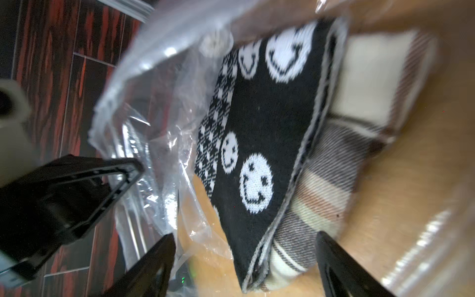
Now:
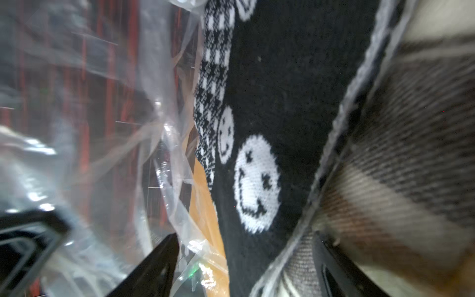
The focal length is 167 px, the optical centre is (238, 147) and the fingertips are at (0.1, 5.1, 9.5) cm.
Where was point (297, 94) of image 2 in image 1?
[282, 133]
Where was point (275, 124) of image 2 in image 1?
[269, 148]
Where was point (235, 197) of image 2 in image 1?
[241, 195]
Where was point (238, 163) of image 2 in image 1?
[242, 171]
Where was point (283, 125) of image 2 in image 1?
[274, 149]
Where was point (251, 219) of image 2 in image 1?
[254, 205]
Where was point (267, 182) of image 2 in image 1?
[264, 181]
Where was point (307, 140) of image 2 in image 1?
[287, 157]
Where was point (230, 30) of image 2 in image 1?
[234, 79]
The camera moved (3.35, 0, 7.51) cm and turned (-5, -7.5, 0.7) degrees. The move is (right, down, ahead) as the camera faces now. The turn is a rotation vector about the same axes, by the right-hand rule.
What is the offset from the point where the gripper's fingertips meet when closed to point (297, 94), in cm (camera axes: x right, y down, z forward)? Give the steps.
Match in image 1: (282, 133)
Lens distortion: small, but non-square pixels can throw off triangulation
Estimated depth ≈ 8.6 cm
Right of the camera = (x − centre x) × depth / focal length = (297 − 238) × 8.6 / 167 = 3.0 cm
Down from the camera = (y − centre y) × depth / focal length = (94 − 147) × 8.6 / 167 = -2.7 cm
From the fingertips = (right, down, depth) − fingertips = (3.0, -2.7, 8.6) − (0.1, 5.1, 9.5) = (2.9, -7.8, -0.9) cm
Between the fingers? no
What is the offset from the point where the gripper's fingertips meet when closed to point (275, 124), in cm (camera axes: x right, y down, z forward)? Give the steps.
Match in image 1: (269, 148)
Lens distortion: small
With the camera's turn undone = (269, 148) rotated by (5, 7.5, -0.7) degrees = (292, 133)
Shift in x = 292 − 275 = 17 px
Pixels from centre = 292 − 238 = 54 px
Depth = (focal length × move right − pixels from centre × move ahead) / shift = (167 × 3.35 − 54 × 7.51) / 17 = (559.45 − 405.54) / 17 = 153.91 / 17 = 9.1 cm
Right of the camera = (x − centre x) × depth / focal length = (275 − 238) × 9.1 / 167 = 2.0 cm
Down from the camera = (y − centre y) × depth / focal length = (124 − 147) × 9.1 / 167 = -1.3 cm
From the fingertips = (right, down, depth) − fingertips = (2.0, -1.3, 9.1) − (0.1, 5.1, 9.5) = (1.9, -6.4, -0.4) cm
Between the fingers? no
